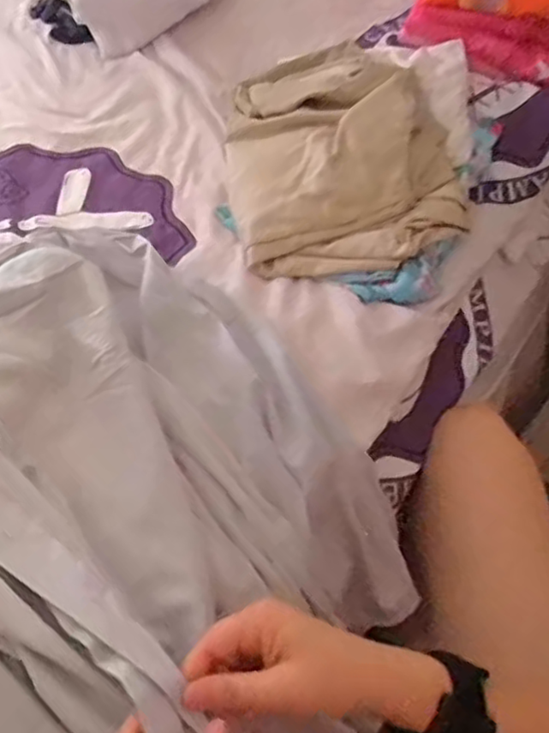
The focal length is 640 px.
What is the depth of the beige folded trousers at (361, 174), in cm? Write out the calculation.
Edge pixels: (224, 151), (469, 151)
True size ~ 26.9 cm
Size in pixels = 469 - 224 = 245 px
Depth = focal length * true size / size in pixels = 640 * 26.9 / 245 = 70.3 cm
